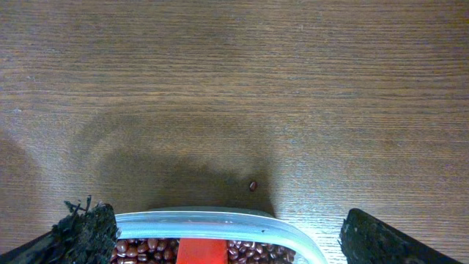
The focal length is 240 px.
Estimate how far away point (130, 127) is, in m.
0.200
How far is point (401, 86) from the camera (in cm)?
19.4
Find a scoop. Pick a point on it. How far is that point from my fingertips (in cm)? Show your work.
Where the fingertips would meet: at (231, 218), depth ≈ 9.5 cm
Scoop: at (201, 251), depth ≈ 14.8 cm
Ahead = object depth − fingertip depth = 14.8 − 9.5 = 5.3 cm
Right of the fingertips ≈ -1.9 cm
Down from the fingertips ≈ 4.0 cm
Total distance = √(ahead² + right² + down²) = √(5.3² + (-1.9)² + 4.0²) = 6.9 cm
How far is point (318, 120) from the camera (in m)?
0.197
